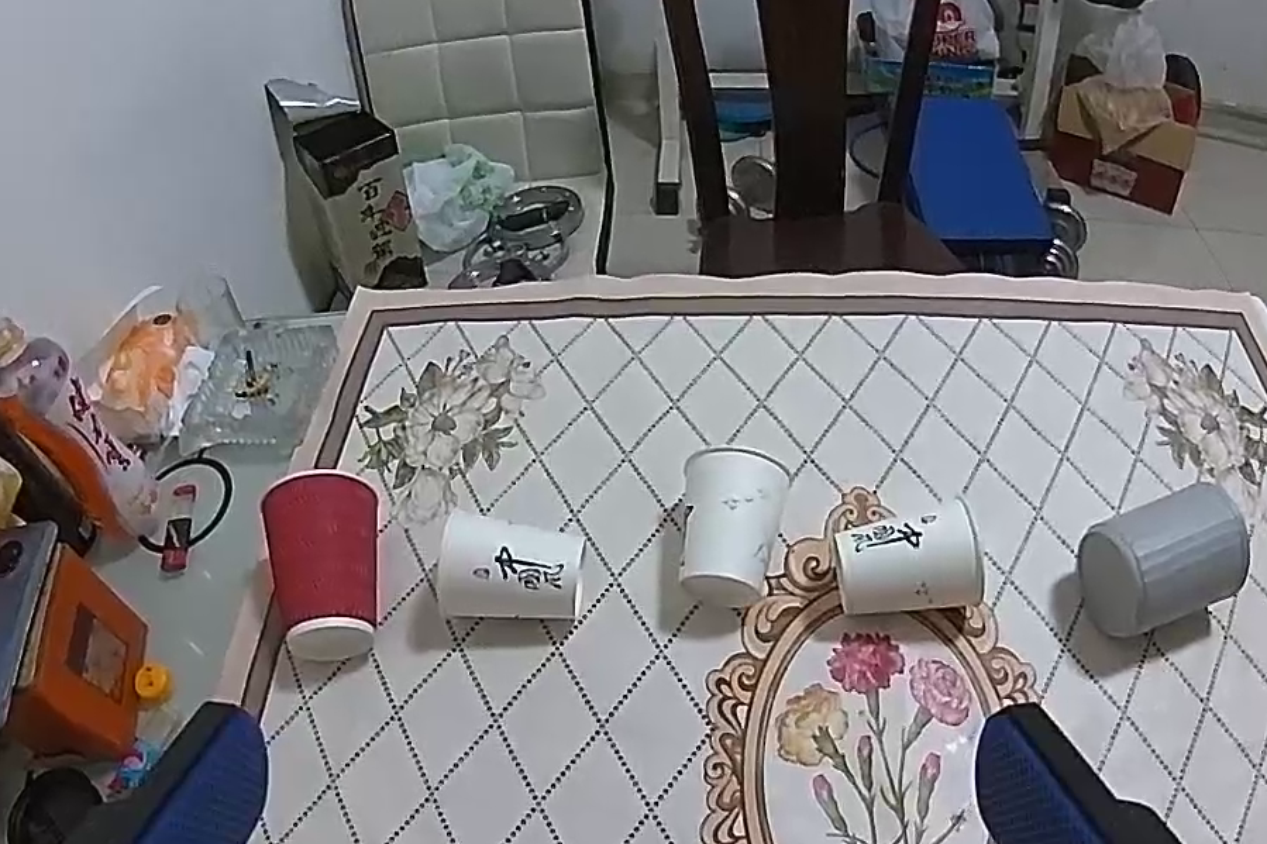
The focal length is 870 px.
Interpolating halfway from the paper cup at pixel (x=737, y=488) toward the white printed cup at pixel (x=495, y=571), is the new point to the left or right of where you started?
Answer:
left
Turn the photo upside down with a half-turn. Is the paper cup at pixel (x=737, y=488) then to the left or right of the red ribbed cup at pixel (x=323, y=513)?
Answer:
left
